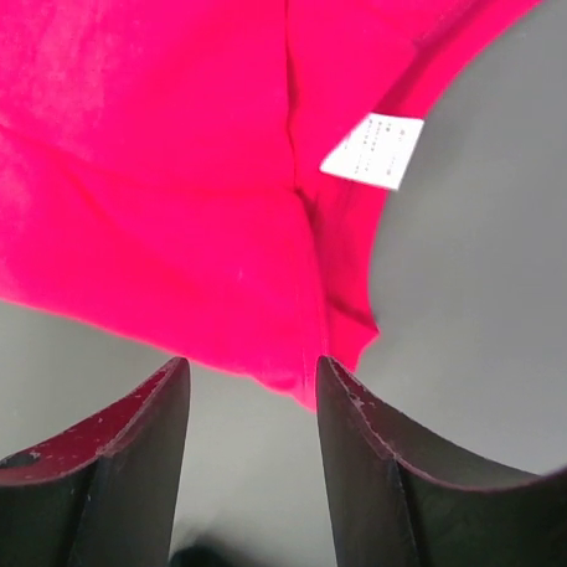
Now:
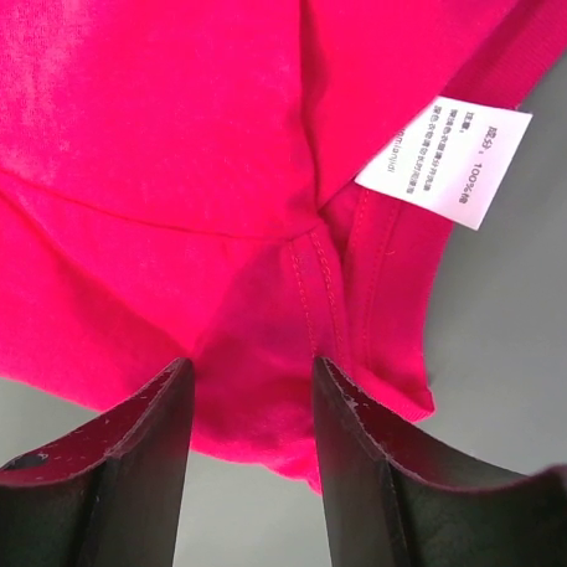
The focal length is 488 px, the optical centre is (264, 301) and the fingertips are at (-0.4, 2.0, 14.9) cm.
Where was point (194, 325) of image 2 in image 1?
[207, 269]
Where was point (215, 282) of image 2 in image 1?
[225, 237]
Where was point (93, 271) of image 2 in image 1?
[134, 231]
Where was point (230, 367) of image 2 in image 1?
[233, 300]
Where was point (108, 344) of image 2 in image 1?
[142, 285]
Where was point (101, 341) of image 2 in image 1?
[137, 283]
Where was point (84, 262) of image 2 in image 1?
[127, 225]
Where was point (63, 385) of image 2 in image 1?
[107, 319]
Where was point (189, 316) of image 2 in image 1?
[204, 262]
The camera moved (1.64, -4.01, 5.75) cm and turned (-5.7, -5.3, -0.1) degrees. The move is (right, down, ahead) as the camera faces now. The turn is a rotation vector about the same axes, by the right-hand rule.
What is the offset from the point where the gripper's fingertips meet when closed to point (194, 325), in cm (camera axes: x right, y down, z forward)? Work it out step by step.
Match in image 1: (207, 269)
Lens distortion: small
Corrected for the turn = (207, 269) rotated by (5.7, 5.3, 0.1) degrees = (252, 220)
Disparity in y = 220 − 325 = -105 px
Pixels from centre = 220 − 301 = -81 px
Depth = (focal length × move down − pixels from centre × move ahead) / disparity = (488 × (-4.01) − (-81) × 5.75) / (-105) = (-1956.88 − (-465.75)) / (-105) = -1491.13 / (-105) = 14.2 cm
Right of the camera = (x − centre x) × depth / focal length = (194 − 264) × 14.2 / 488 = -2.0 cm
Down from the camera = (y − centre y) × depth / focal length = (325 − 301) × 14.2 / 488 = 0.7 cm
From the fingertips = (right, down, depth) − fingertips = (-2.0, 0.7, 14.2) − (-0.4, 2.0, 14.9) = (-1.6, -1.3, -0.7) cm
Between the fingers? maybe
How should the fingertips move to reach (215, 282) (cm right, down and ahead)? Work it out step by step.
Match in image 1: (225, 237)
Lens distortion: small
Corrected for the turn = (225, 237) rotated by (5.7, 5.3, 0.1) degrees = (270, 187)
Disparity in y = 187 − 282 = -95 px
Pixels from centre = 187 − 301 = -114 px
Depth = (focal length × move down − pixels from centre × move ahead) / disparity = (488 × (-4.01) − (-114) × 5.75) / (-95) = (-1956.88 − (-655.5)) / (-95) = -1301.38 / (-95) = 13.7 cm
Right of the camera = (x − centre x) × depth / focal length = (215 − 264) × 13.7 / 488 = -1.4 cm
Down from the camera = (y − centre y) × depth / focal length = (282 − 301) × 13.7 / 488 = -0.5 cm
From the fingertips = (right, down, depth) − fingertips = (-1.4, -0.5, 13.7) − (-0.4, 2.0, 14.9) = (-1.0, -2.5, -1.2) cm
Between the fingers? no
